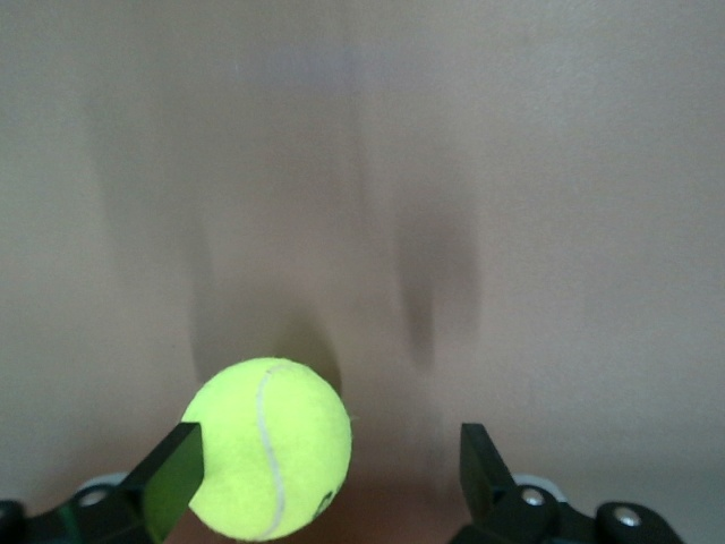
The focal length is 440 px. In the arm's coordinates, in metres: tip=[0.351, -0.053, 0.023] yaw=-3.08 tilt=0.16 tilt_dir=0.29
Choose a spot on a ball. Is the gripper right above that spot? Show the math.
Ball: at (272, 448)
Spot straight below the gripper: (336, 433)
Offset right in the picture: about -0.016 m
Offset up in the picture: about 0.007 m, after correcting for the viewing angle (in raw pixels, the point is below the landing spot)
Picture right, in the arm's axes = (cos(yaw), sin(yaw)) = (cos(-3.08), sin(-3.08)) = (-0.998, -0.062)
Picture up, in the arm's axes = (-sin(yaw), cos(yaw)) = (0.062, -0.998)
Move = offset right * picture right + offset up * picture up = -0.016 * (-0.998, -0.062) + 0.007 * (0.062, -0.998) = (0.016, -0.006) m
Goal = tip + move = (0.351, -0.053) + (0.016, -0.006) = (0.367, -0.059) m
Length of the move = sqrt(0.016^2 + (-0.006)^2) = 0.017 m
Lined up (within 0.02 m)? 0.017 < 0.02, so yes
